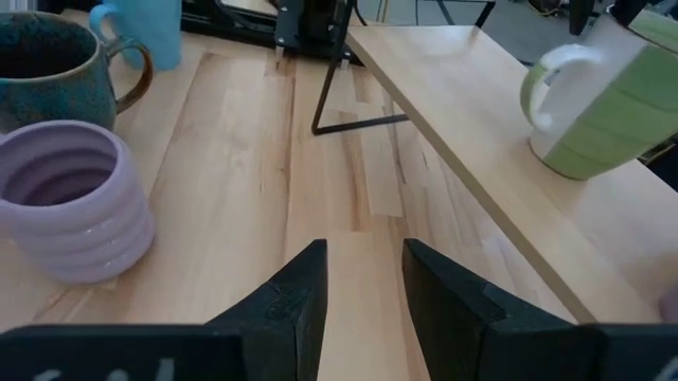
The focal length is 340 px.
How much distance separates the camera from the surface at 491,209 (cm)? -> 24.6 centimeters
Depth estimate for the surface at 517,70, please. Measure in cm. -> 38.1 centimeters
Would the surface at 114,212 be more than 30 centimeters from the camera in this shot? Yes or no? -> No
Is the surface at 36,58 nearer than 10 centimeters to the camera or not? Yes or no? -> No
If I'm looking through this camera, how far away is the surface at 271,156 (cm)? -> 41.2 centimeters
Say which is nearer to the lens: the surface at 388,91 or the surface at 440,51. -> The surface at 388,91
